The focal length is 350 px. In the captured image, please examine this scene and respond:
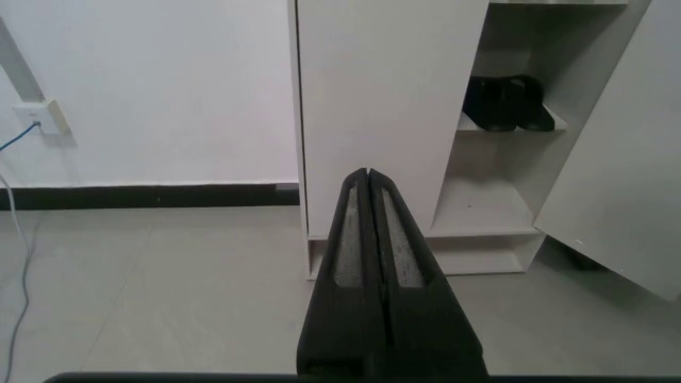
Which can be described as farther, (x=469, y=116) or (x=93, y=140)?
(x=93, y=140)

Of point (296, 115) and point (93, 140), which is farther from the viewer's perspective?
point (93, 140)

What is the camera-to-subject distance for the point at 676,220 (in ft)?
1.827

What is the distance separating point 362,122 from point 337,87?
0.070 meters

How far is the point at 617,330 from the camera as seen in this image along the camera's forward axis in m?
0.756

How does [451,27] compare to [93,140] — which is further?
[93,140]

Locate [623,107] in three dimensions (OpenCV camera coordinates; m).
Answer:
(0.454, -0.141, 0.551)

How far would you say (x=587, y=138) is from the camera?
1.966 feet

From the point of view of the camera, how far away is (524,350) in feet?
2.345

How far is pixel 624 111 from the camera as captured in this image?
55.2 centimetres

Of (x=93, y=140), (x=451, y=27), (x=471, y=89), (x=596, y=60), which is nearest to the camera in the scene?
(x=451, y=27)

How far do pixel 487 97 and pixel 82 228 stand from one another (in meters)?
1.048

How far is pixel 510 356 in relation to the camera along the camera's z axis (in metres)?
0.705

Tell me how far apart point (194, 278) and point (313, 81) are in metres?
0.572

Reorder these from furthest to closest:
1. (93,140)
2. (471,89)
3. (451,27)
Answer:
(93,140) → (471,89) → (451,27)

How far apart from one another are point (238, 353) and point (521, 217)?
2.230ft

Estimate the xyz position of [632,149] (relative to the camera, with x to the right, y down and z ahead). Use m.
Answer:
(0.480, -0.076, 0.563)

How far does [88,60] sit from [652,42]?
101.2 centimetres

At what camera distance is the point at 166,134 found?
2.798ft

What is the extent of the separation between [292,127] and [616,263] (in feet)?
2.401

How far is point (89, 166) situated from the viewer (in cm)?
89.5

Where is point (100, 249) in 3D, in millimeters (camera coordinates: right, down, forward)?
(-601, 134, 875)

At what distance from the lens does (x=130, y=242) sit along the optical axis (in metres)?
0.892
